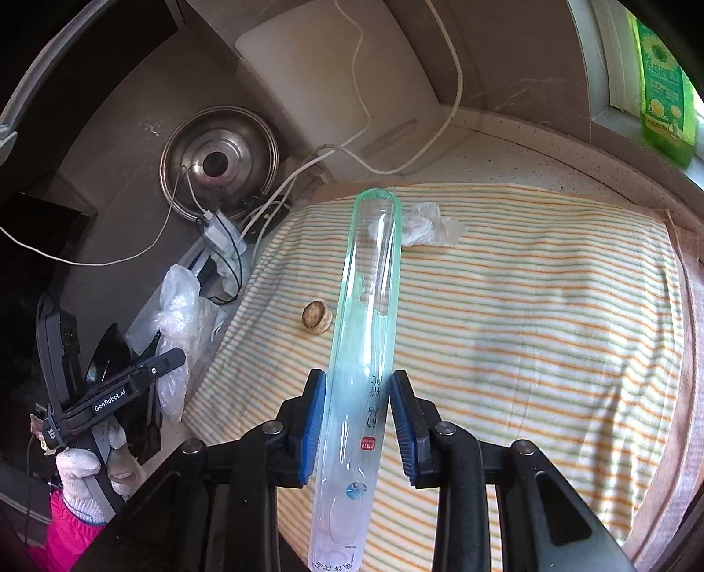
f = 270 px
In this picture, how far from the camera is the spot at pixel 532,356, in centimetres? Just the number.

17.7

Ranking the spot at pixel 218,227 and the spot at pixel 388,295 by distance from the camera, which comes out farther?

spot at pixel 218,227

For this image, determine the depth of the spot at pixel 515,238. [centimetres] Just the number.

24.3

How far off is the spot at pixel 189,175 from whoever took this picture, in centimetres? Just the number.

49.4

